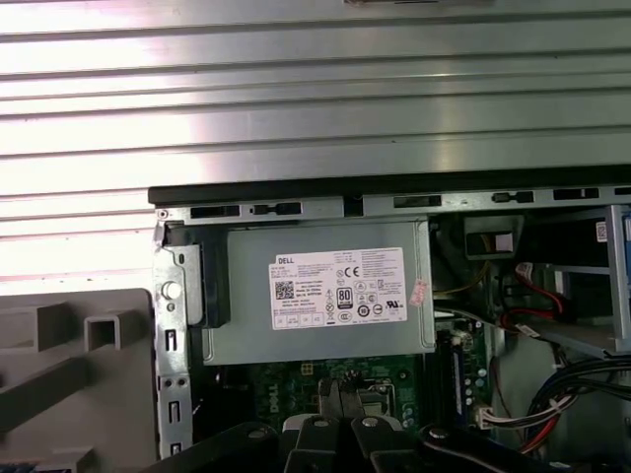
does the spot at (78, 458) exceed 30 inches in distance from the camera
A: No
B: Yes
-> A: No
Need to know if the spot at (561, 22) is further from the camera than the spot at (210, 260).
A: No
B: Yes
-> B: Yes
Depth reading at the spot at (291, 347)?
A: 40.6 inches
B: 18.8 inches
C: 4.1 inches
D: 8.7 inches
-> D: 8.7 inches
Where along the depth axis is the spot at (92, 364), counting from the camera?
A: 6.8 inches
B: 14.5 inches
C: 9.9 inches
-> B: 14.5 inches
